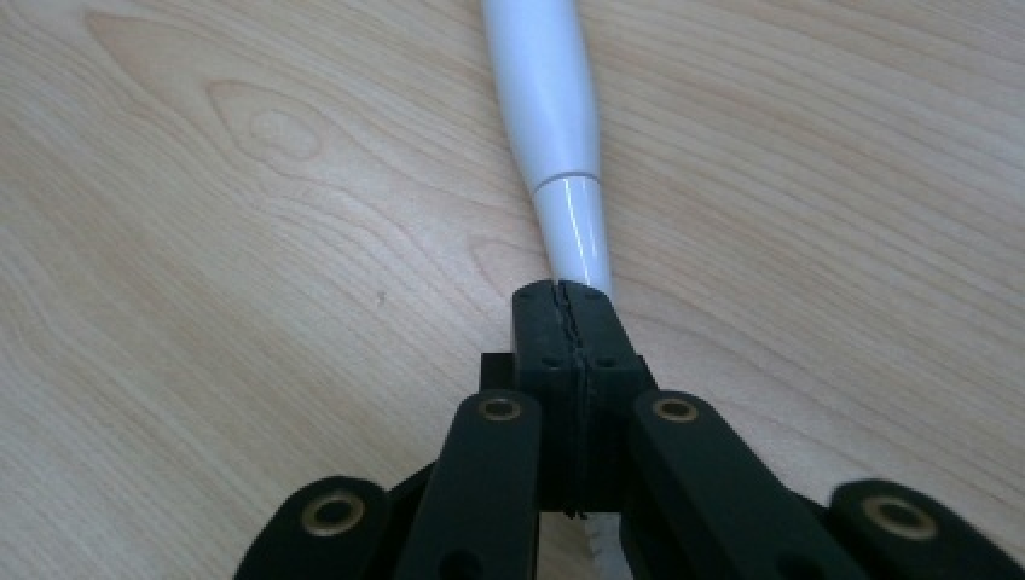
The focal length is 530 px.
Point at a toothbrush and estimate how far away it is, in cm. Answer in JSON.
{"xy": [535, 37], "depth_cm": 13.1}
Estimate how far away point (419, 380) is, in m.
0.12
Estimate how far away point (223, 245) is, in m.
0.14
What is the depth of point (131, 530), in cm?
11.6
